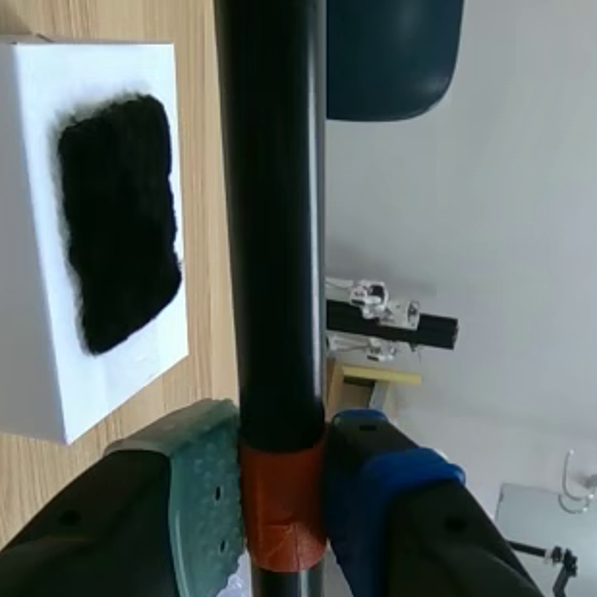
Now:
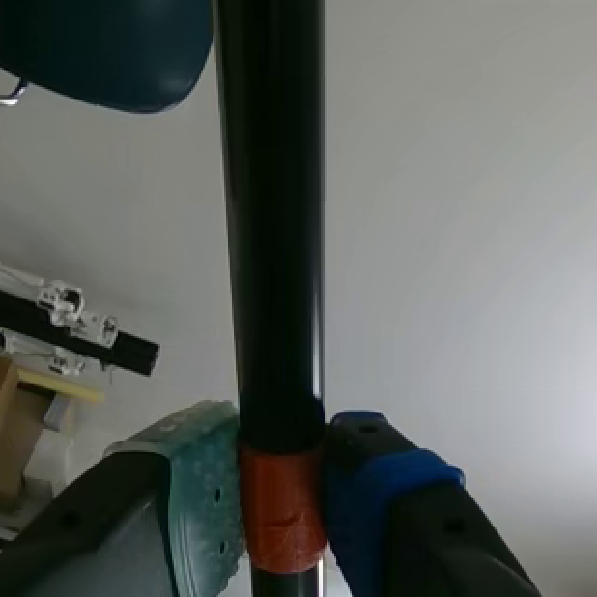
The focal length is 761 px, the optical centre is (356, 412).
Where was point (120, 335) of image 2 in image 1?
[422, 316]
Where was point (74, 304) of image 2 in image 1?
[380, 296]
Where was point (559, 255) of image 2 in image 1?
out of view
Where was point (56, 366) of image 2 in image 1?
[373, 354]
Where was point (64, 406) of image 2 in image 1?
[384, 392]
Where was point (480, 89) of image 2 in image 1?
out of view
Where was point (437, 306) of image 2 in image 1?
out of view
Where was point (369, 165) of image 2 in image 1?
out of view
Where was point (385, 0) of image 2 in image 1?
out of view
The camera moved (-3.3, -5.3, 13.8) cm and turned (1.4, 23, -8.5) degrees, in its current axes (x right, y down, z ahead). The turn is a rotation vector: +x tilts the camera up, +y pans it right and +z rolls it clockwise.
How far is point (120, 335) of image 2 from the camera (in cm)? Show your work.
In image 1: (422, 316)
Lens distortion: small
Corrected for the turn = (422, 316) rotated by (-1.4, -23, 8.5) degrees = (123, 319)
Disparity in y = 319 - 335 = -16 px
Pixels from centre = 319 - 412 = -93 px
Depth = (focal length * move down - pixels from centre * move ahead) / disparity = (761 * (-5.3) - (-93) * 13.8) / (-16) = (-4033.3 - (-1283.4)) / (-16) = -2749.9 / (-16) = 171.9 cm
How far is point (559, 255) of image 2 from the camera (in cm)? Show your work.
In image 1: out of view, so can't triangulate
Depth by eye ~ 144.4 cm
